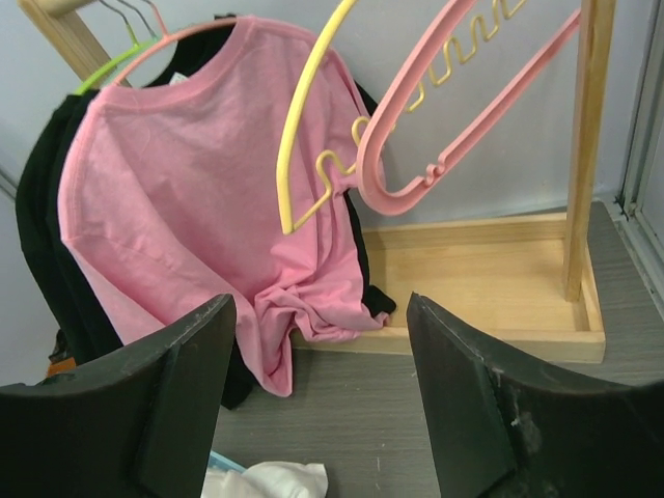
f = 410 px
Comparing how far point (72, 394) and point (444, 114) are from the camera, the farther is point (444, 114).
Looking at point (508, 269) and point (279, 65), the camera sits closer to point (279, 65).
Relative to the camera, point (74, 476) sits at a depth of 61 millimeters.
Point (580, 204) has a depth from the camera of 454 millimeters.
